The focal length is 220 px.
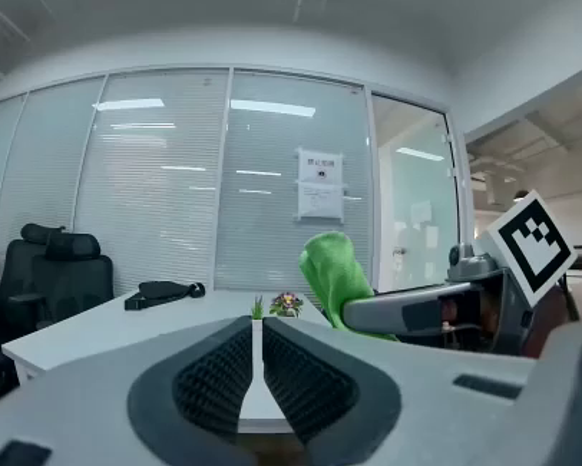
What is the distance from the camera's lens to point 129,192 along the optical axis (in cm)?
118.0

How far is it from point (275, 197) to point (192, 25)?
5.649 ft

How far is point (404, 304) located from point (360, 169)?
1512mm

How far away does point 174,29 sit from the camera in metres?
1.215

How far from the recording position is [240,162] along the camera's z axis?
134.3cm

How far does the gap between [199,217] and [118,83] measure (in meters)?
1.344

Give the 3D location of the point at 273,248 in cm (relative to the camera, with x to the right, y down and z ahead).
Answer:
(-11.3, 10.2, 138.0)

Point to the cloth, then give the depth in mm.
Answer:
(331,274), 186 mm

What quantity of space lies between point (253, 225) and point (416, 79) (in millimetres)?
2063

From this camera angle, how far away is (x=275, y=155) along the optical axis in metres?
1.391

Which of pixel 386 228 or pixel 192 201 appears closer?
pixel 192 201

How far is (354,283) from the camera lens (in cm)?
18.6

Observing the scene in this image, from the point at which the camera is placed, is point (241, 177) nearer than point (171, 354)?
No

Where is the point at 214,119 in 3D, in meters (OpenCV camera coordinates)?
(-0.516, -0.787, 1.305)

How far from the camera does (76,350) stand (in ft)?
1.232

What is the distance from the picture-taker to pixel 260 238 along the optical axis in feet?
4.477

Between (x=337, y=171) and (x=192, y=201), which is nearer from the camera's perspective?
(x=192, y=201)

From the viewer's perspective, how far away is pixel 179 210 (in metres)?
1.253
